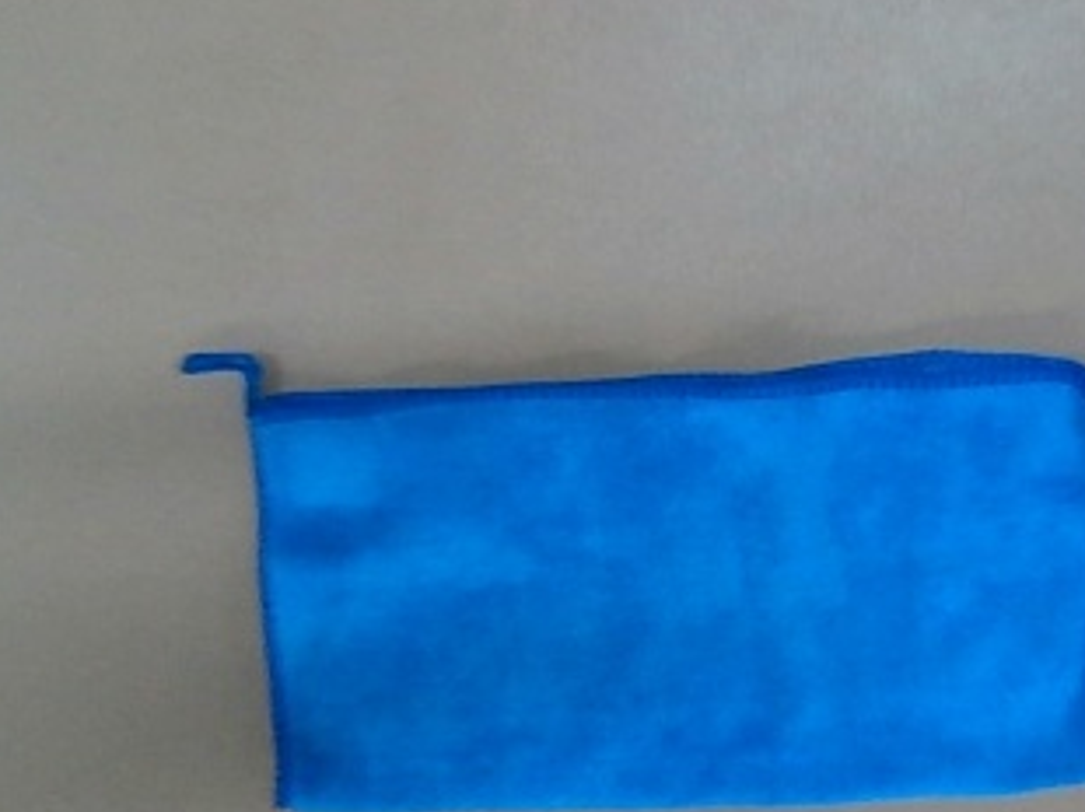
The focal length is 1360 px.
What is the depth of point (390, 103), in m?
0.423
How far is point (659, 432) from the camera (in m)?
0.439
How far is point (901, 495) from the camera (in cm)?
44.2
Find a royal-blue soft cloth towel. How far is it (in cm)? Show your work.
Pixel: (831, 582)
Endpoints: (665, 377), (667, 808)
Apparent span = √((667 - 665)² + (808 - 377)²) = 431 px
Actual span ≈ 14.9 cm
Distance = focal length × actual span / apparent span = 1360 × 14.9 / 431 = 47.0 cm
